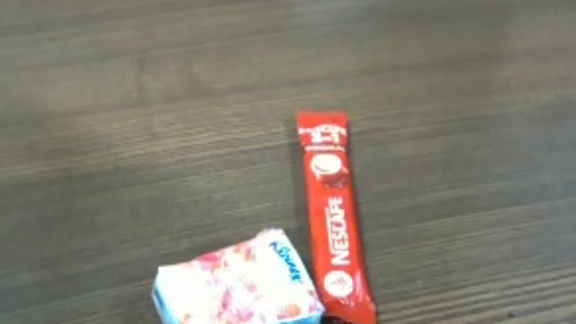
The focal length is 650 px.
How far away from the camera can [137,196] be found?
369mm

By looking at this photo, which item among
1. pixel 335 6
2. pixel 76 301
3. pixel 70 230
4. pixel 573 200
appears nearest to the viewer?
pixel 76 301

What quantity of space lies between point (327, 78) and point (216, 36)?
8.8 centimetres

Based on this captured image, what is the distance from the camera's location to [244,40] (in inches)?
18.87

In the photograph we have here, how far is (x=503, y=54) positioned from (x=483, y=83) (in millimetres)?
43

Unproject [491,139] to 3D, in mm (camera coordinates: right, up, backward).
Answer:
(134, 14, -439)

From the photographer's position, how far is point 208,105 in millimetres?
428

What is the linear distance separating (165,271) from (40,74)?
0.657 ft

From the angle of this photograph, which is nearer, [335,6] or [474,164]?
[474,164]

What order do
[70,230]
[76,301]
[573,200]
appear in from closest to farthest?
1. [76,301]
2. [70,230]
3. [573,200]

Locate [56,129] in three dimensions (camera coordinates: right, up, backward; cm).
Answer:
(-14.6, 2.0, -39.7)

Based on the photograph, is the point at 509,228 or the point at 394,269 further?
the point at 509,228

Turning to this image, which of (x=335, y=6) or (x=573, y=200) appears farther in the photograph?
(x=335, y=6)

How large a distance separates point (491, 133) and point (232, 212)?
18.9cm

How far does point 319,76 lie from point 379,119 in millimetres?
55

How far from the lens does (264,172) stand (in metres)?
0.394

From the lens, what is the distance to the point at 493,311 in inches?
13.64

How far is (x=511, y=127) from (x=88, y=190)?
28.1cm

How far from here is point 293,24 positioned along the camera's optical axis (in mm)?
499

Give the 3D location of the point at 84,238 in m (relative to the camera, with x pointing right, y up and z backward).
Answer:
(-0.113, -0.042, -0.345)

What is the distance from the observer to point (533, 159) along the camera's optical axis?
430 millimetres

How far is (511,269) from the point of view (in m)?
0.367

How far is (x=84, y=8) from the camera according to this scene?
0.484 meters
